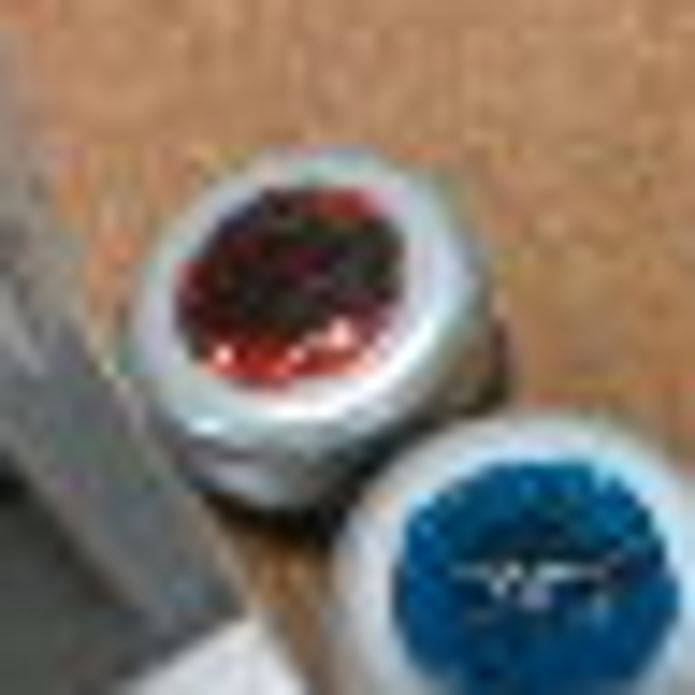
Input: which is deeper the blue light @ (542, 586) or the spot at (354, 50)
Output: The spot at (354, 50), by depth.
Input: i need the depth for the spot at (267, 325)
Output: 26.8 cm from the camera.
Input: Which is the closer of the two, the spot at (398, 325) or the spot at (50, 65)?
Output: I'd say the spot at (398, 325).
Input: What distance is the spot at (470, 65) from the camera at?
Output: I'd say 34.8 cm.
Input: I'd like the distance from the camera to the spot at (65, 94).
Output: Close to 37.2 cm.
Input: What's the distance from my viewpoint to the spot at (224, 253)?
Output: 27.7 cm or so.
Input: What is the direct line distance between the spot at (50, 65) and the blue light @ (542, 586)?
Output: approx 21.2 cm
